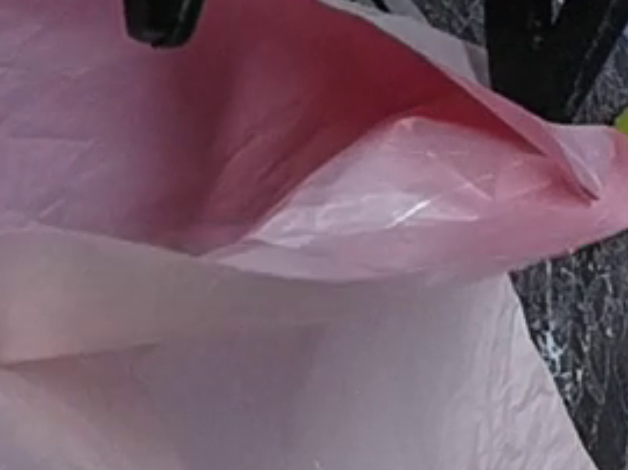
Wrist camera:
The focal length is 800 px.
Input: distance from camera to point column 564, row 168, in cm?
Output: 14.6 cm.
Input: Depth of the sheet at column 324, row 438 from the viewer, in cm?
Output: 34.0 cm.
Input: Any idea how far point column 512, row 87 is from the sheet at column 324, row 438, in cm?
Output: 23.5 cm.
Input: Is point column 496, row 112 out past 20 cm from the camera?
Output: No.
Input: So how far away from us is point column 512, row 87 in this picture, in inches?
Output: 5.4 in.
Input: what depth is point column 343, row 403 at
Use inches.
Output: 13.9 in.
